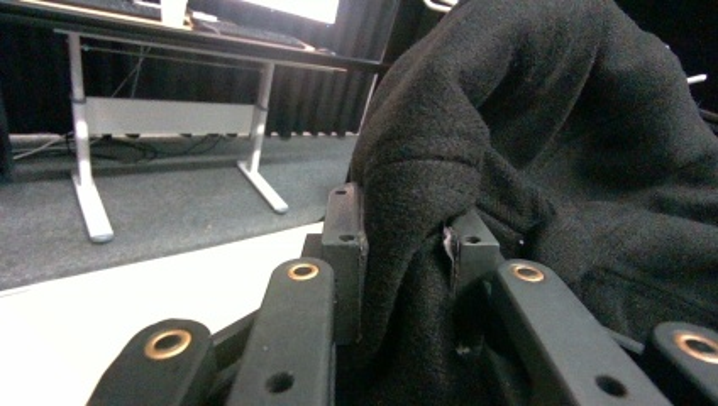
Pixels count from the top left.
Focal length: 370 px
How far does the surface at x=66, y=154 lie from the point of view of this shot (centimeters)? 170 cm.
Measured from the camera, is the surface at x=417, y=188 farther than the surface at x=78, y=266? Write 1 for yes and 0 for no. 0
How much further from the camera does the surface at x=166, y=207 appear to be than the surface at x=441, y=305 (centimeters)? 150 cm.
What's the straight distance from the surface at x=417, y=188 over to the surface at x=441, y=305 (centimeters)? 3 cm.
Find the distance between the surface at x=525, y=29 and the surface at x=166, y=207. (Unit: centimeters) 170 cm.
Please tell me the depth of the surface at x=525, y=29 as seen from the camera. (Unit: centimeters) 12 cm.
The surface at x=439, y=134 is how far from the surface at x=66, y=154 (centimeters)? 213 cm.
